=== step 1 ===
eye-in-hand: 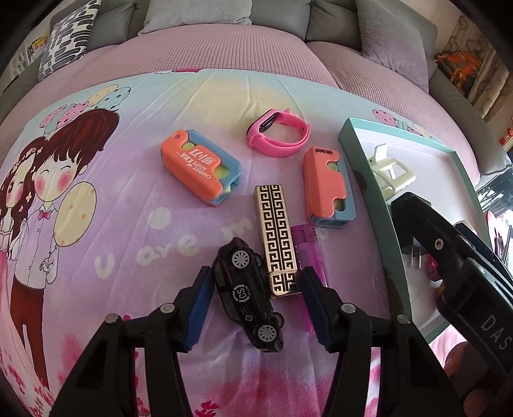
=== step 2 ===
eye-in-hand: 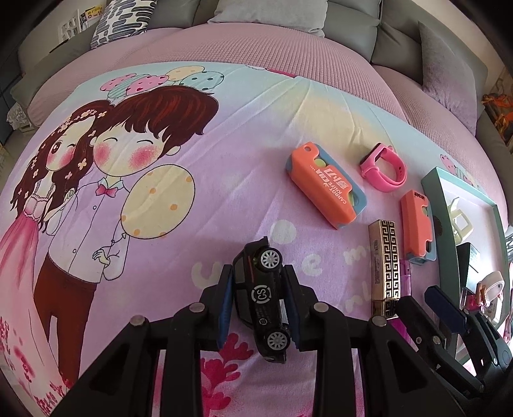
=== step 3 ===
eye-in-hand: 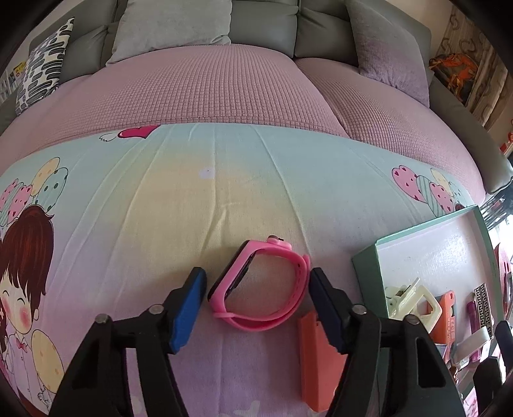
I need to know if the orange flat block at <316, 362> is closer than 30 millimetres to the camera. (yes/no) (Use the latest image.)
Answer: No.
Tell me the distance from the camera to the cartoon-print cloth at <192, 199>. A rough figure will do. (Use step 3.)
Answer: The camera is 143 millimetres from the cartoon-print cloth at <192, 199>.
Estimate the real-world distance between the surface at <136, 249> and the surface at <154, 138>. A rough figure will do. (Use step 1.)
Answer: 109 millimetres or so.
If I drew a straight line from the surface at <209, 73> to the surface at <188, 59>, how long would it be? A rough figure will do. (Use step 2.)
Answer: They're about 132 millimetres apart.
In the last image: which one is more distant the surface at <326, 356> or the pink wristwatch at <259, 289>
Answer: The pink wristwatch at <259, 289> lies farther out.
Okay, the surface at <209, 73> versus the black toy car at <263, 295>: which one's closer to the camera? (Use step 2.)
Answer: The black toy car at <263, 295>.
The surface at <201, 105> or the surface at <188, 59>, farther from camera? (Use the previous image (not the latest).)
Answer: That's the surface at <188, 59>.
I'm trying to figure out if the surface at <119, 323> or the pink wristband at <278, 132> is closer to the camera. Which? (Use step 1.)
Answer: The surface at <119, 323> sits closer.
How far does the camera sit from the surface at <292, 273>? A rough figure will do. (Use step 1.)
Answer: Depth: 123 millimetres.
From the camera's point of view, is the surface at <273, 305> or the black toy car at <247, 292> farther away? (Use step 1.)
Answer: The surface at <273, 305>, it's more distant.
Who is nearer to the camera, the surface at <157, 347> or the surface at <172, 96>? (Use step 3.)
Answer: The closer one is the surface at <157, 347>.
